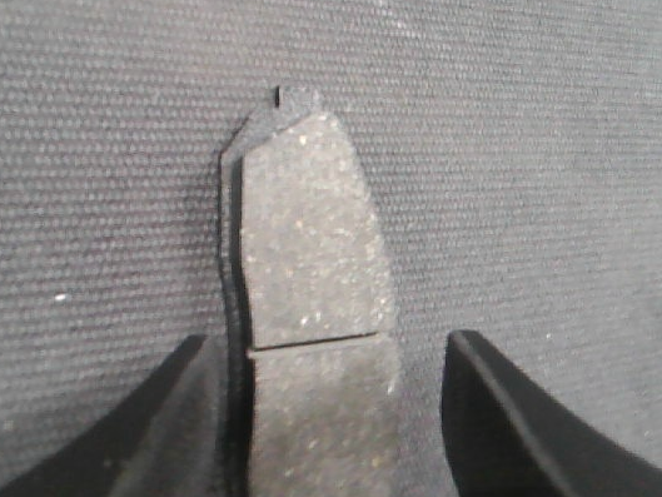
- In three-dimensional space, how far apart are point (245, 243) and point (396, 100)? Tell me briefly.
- Close to 60mm.
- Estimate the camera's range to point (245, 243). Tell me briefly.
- That's 128mm.
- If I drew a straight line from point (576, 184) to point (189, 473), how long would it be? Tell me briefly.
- Estimated: 137mm.
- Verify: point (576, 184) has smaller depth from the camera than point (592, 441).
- No.
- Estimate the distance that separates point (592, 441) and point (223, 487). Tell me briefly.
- My estimate is 82mm.
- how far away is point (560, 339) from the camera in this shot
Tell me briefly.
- I'd say 175mm.
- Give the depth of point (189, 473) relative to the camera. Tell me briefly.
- Estimated at 100mm.
